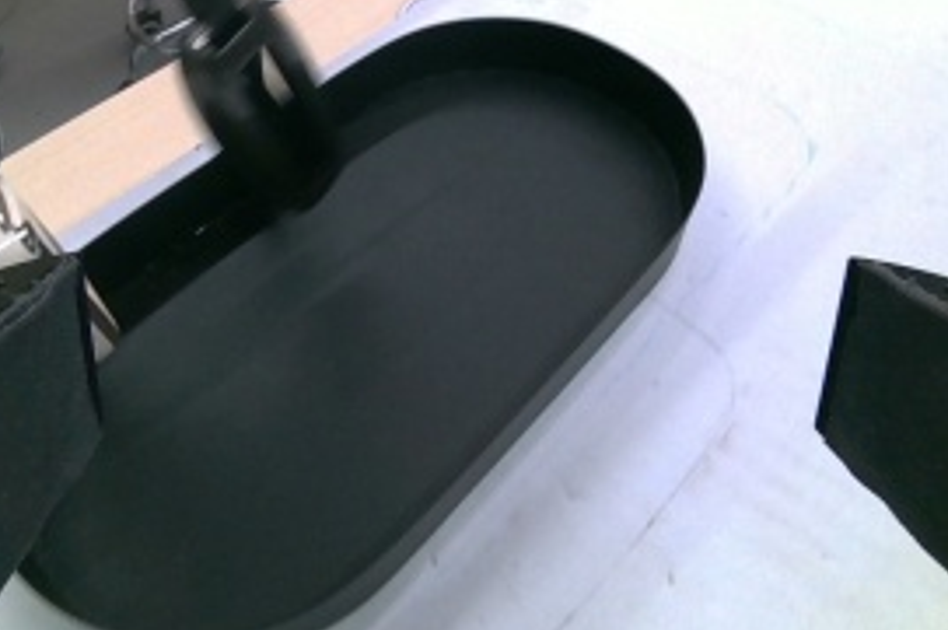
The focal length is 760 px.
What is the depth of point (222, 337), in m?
0.284
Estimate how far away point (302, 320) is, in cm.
28.7
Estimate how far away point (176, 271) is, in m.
0.301
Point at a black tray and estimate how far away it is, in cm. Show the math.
Location: (362, 334)
Edge pixels: (65, 608), (579, 35)
Size in pixels = √((579 - 65)² + (608 - 35)²) = 770 px
Actual size ≈ 29.7 cm
Distance from the camera = focal length · actual size / size in pixels = 760 · 29.7 / 770 = 29.3 cm
